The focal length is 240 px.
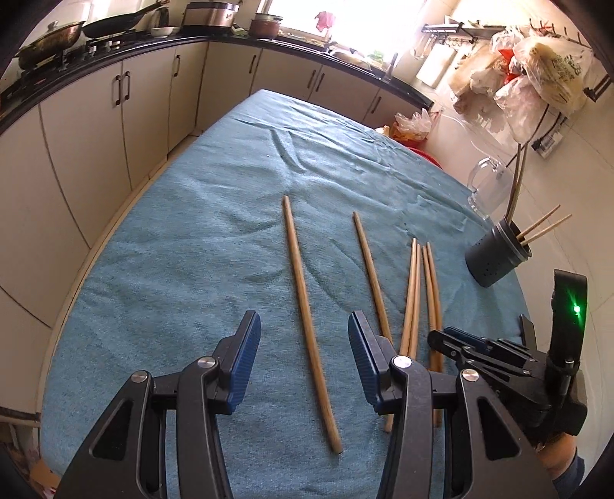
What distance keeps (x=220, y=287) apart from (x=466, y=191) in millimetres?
685

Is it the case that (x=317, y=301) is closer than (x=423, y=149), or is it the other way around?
(x=317, y=301)

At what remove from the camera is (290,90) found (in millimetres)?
1179

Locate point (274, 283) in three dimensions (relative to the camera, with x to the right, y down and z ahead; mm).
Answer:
(-25, 23, 187)

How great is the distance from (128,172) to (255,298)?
1.139 metres

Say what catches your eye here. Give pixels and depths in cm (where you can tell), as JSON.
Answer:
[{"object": "clear glass mug", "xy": [489, 188]}, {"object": "blue cloth", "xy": [215, 230], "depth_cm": 19.4}, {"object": "dark holder cup", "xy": [497, 257], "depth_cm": 26.8}]

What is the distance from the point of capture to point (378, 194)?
33.0cm

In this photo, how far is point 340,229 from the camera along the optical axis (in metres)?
0.251

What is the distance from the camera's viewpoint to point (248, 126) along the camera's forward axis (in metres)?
0.323

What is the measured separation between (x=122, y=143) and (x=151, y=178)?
0.417 metres

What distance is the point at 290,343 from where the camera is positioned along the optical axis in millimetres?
163

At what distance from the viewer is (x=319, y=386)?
0.487 feet

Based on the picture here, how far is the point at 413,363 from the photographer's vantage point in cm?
7.3

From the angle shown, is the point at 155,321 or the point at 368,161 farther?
the point at 368,161

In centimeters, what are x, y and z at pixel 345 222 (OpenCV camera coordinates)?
(4.6, -3.7, 26.4)

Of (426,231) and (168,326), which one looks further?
(426,231)

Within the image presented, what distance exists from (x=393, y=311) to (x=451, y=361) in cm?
9.5

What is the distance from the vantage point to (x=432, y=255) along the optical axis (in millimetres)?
293
